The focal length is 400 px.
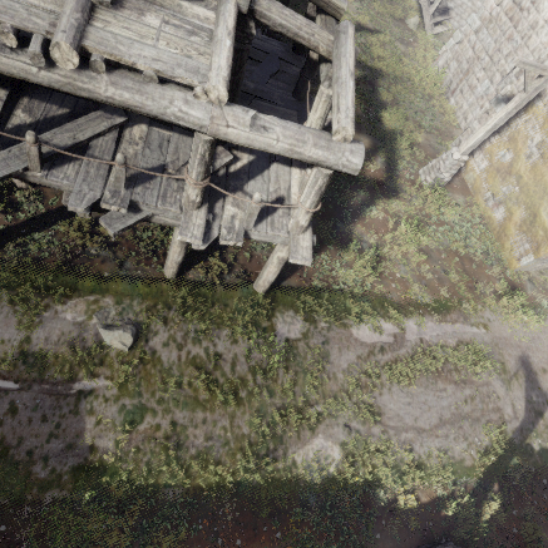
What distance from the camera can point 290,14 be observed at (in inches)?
298

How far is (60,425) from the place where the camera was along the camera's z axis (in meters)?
7.96

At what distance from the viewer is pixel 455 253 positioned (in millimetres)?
14432

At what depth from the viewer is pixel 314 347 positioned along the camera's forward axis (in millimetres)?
10788

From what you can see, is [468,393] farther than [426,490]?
Yes

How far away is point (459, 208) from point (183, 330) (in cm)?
1143

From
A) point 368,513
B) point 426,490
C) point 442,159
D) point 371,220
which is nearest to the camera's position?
point 368,513

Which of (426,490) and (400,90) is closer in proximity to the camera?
(426,490)

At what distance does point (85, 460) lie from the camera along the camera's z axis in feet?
25.8

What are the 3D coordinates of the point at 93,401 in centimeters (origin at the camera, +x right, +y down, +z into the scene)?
(-385, 272, 838)

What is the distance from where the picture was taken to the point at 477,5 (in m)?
21.7

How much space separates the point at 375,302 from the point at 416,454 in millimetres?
4170

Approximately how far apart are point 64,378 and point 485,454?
426 inches

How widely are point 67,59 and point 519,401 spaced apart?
45.8 feet

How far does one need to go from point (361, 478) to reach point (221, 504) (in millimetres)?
3435

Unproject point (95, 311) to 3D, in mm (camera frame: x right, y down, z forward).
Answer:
(-4187, 881, 9200)

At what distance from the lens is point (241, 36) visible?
7735 millimetres

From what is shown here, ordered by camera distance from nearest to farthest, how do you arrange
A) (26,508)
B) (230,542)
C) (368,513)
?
(26,508)
(230,542)
(368,513)

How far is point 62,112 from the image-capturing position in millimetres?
8214

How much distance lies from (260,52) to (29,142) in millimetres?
7514

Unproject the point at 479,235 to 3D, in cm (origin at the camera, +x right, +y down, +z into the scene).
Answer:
(755, -144, 1522)

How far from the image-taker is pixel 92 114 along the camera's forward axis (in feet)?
26.8

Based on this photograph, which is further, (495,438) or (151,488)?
(495,438)
